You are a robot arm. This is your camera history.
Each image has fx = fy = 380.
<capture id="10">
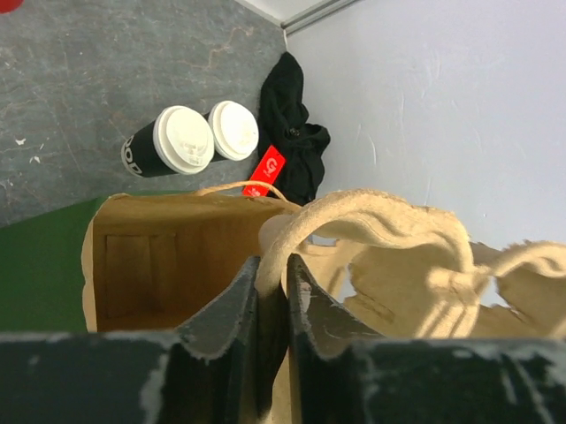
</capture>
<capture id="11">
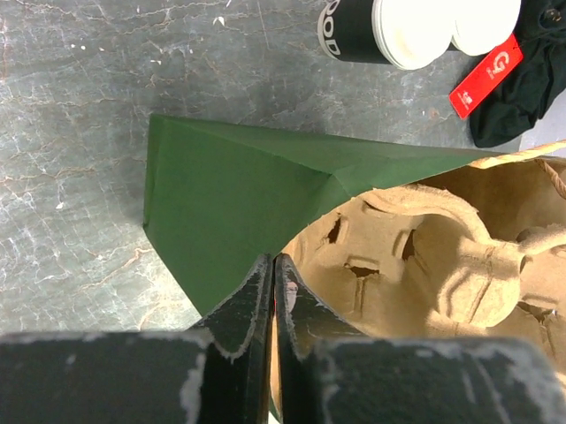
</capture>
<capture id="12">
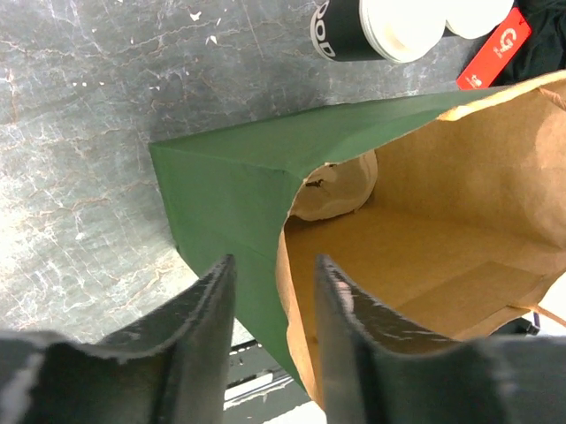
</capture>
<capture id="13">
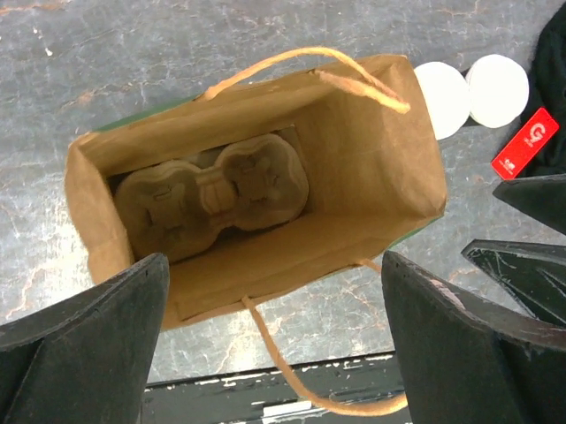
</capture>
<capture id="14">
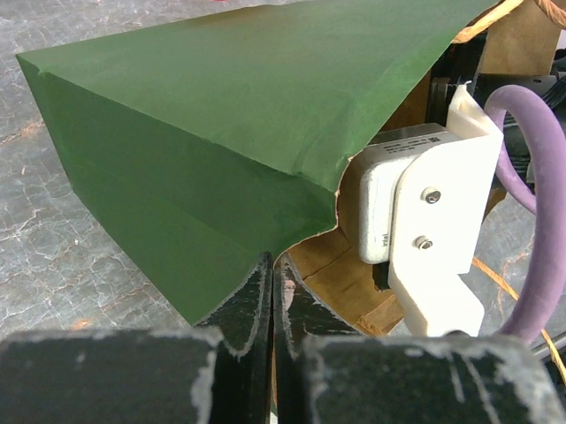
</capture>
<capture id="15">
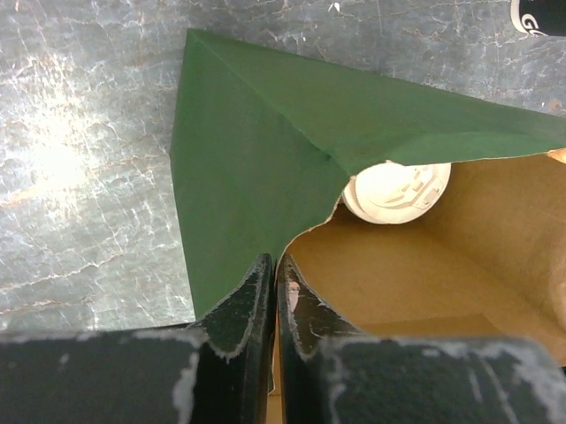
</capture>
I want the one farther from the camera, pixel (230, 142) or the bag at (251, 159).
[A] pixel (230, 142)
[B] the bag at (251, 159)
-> A
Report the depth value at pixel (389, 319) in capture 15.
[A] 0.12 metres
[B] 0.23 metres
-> B
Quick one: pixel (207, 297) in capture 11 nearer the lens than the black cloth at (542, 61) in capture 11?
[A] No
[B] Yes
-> B
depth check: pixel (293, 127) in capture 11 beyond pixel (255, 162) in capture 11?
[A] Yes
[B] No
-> A
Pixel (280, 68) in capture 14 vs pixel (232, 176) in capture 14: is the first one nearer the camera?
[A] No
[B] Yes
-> A
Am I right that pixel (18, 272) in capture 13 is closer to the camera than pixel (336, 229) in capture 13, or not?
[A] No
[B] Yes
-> A
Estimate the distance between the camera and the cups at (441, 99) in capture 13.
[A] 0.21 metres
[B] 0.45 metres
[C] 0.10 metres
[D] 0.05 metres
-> B
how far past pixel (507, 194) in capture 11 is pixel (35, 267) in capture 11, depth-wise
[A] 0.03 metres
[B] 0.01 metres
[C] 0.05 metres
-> C
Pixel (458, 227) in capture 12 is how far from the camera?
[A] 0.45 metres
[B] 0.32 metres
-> B
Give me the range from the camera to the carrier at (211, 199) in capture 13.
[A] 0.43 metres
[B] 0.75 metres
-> A
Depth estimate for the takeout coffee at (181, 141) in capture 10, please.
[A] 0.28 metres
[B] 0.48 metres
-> B
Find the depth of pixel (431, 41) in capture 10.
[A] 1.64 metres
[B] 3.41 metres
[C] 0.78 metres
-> C
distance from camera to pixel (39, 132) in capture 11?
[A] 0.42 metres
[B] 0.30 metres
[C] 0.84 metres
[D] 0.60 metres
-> B
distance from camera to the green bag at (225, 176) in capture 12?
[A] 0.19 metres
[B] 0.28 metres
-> A
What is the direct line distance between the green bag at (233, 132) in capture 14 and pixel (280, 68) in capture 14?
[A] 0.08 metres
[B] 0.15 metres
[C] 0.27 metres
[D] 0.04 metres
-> D
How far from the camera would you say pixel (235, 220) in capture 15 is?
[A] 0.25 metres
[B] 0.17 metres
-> B
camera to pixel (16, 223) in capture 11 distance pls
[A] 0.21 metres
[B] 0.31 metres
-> B
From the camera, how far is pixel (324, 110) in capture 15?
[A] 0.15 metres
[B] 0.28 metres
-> A
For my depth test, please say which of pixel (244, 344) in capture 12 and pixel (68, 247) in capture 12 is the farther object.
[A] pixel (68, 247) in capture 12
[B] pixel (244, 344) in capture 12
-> B
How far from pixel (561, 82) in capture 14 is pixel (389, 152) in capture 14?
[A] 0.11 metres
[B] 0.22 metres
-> A
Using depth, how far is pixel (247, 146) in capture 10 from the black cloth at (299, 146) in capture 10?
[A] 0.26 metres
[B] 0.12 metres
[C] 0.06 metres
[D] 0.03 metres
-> A
